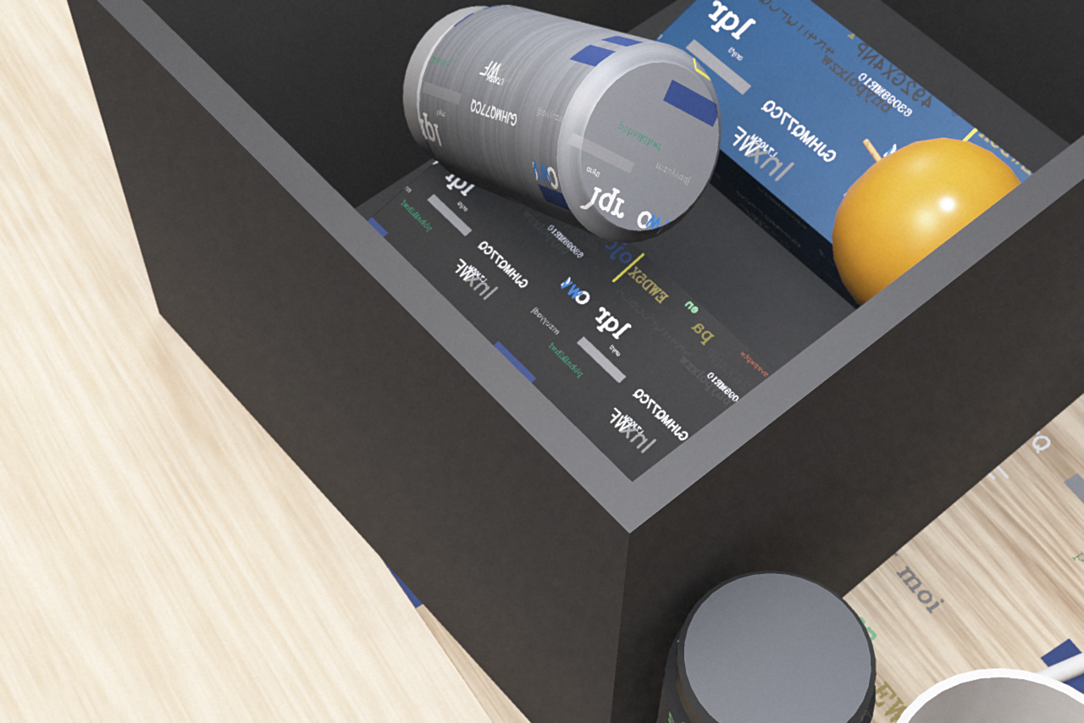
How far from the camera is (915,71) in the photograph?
0.904 metres

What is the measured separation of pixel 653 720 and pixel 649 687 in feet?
0.128

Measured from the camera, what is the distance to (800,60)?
0.793 m

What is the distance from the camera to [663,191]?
653mm

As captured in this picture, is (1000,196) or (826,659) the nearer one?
(826,659)

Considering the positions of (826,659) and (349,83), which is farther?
(349,83)

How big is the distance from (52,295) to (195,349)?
7.7cm

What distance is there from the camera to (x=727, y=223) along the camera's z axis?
2.792 feet

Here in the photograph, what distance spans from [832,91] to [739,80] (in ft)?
0.135

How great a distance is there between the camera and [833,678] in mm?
567

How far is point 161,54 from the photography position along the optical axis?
2.018ft

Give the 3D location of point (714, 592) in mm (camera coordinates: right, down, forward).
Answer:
(55, 74, 583)

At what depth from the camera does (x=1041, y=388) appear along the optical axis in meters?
0.743

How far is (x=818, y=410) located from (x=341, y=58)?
306mm

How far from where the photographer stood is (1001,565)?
75.8 cm

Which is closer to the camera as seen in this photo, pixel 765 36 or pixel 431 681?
pixel 431 681

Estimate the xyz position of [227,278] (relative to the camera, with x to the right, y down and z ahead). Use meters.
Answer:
(-0.121, -0.032, 0.700)
